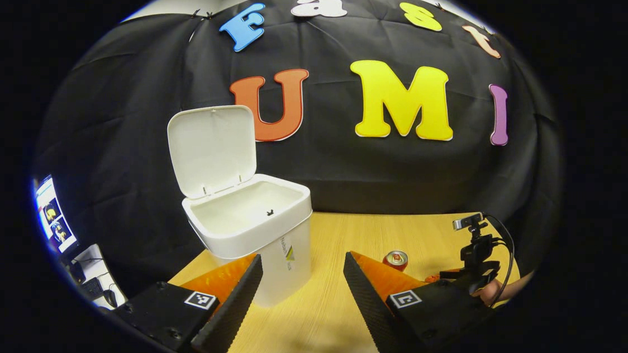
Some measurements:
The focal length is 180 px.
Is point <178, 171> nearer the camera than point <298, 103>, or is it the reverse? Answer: point <178, 171>
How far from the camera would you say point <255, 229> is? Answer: 8.5 inches
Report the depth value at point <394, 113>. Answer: 20.1 inches
